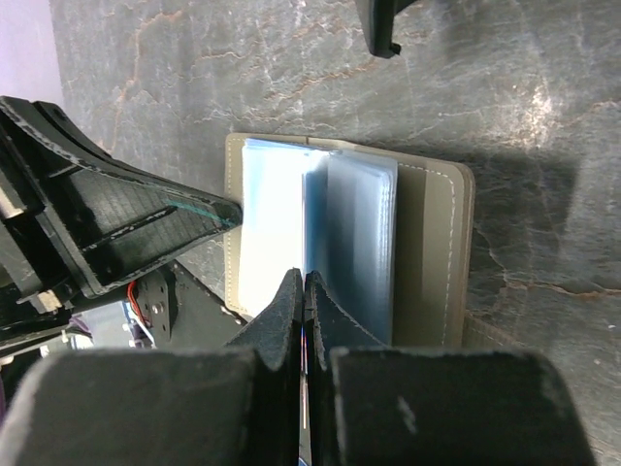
Question: Depth check: which is nearer the camera, the spot at pixel (484,161) or the spot at pixel (269,271)?
Answer: The spot at pixel (484,161).

Question: Depth check: which is nearer the camera, the spot at pixel (333,71) or the spot at pixel (539,212)?
Answer: The spot at pixel (539,212).

Question: Depth check: which is nearer the camera, the spot at pixel (34,321) or the spot at pixel (82,198)?
Answer: The spot at pixel (82,198).

Question: What is the true 3D distance from the spot at pixel (333,71) to the spot at pixel (484,161)?
Answer: 7.4cm.

